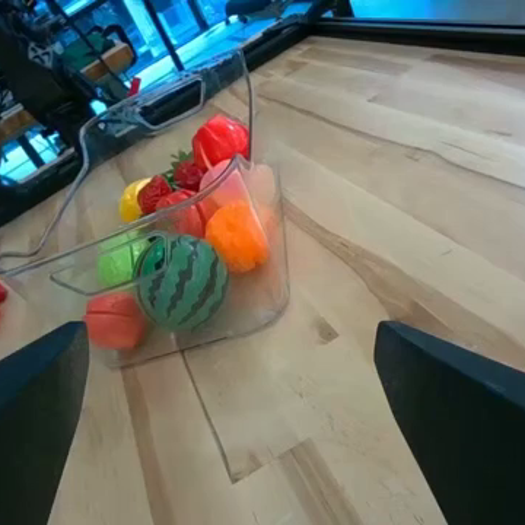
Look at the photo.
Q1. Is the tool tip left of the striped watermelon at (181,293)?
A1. no

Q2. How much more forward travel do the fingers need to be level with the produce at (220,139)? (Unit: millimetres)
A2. 338 millimetres

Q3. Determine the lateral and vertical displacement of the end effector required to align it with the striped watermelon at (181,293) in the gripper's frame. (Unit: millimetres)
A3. 23 millimetres left, 63 millimetres down

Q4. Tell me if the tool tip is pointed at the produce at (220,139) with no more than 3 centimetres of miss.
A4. yes

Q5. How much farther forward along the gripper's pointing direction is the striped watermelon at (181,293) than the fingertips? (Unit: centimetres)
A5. 16.7 centimetres

